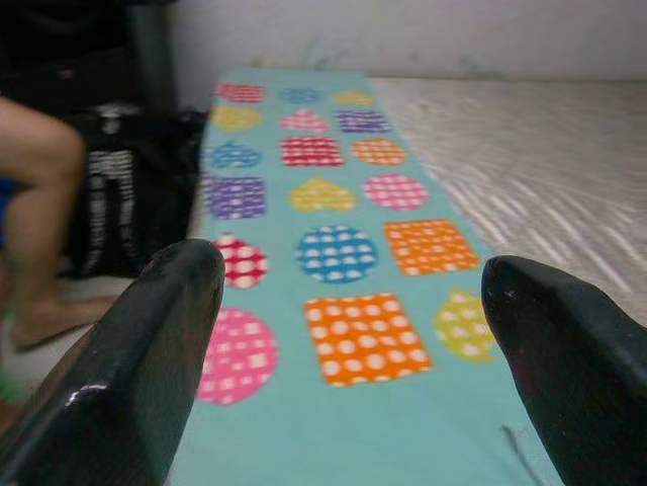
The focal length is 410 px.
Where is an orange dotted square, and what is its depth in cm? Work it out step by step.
Location: (365, 338)
Endpoints: (315, 349), (410, 324)
Size in pixels = sqrt((410 - 315)**2 + (349 - 324)**2) = 98 px
Real size ~ 13.6 cm
Depth = focal length * real size / size in pixels = 410 * 13.6 / 98 = 56.9 cm
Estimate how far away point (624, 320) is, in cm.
6.7
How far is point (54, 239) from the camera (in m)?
0.878
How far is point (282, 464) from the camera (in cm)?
40.3
